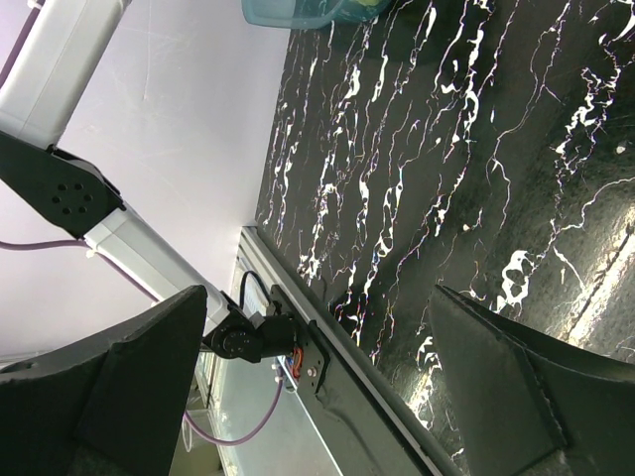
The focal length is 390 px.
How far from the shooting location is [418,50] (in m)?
0.396

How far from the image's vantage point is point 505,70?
31.0 cm

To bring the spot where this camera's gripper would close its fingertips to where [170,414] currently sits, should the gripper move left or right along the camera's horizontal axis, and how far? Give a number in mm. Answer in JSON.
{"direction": "left", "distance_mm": 42}

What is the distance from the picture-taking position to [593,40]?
256 millimetres

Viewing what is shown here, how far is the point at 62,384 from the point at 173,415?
0.183 ft

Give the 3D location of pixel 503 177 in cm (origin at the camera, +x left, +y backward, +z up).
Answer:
(-14.7, -31.1, 5.3)

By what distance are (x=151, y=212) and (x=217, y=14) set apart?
1.207ft

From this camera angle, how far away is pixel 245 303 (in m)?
0.812

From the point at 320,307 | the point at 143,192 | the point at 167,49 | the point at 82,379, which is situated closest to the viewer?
the point at 82,379

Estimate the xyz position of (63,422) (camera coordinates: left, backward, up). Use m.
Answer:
(0.044, -0.066, -0.031)

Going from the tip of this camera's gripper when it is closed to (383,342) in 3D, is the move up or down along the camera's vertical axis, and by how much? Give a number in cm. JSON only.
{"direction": "down", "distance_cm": 9.3}

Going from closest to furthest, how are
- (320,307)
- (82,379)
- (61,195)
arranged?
(82,379)
(61,195)
(320,307)

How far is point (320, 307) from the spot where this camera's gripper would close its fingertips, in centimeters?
41.2

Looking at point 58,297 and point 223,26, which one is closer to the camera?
point 223,26

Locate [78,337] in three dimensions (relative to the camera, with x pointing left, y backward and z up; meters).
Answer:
(0.497, -0.788, -0.196)

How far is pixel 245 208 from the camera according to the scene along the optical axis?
2.675 feet

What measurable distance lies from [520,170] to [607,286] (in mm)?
103

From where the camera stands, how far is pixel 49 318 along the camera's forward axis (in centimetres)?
74.6

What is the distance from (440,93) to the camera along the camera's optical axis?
0.370m

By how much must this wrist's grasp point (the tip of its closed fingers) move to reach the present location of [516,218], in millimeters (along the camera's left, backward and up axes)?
(-154, -152, 38)

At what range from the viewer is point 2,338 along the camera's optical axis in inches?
28.64

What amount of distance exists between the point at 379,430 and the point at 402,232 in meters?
0.225

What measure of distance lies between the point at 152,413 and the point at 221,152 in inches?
27.15

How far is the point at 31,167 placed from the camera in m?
0.353

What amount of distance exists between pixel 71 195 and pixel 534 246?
1.366ft

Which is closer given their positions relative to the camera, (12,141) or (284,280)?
(12,141)

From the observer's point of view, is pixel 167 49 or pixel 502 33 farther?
pixel 167 49
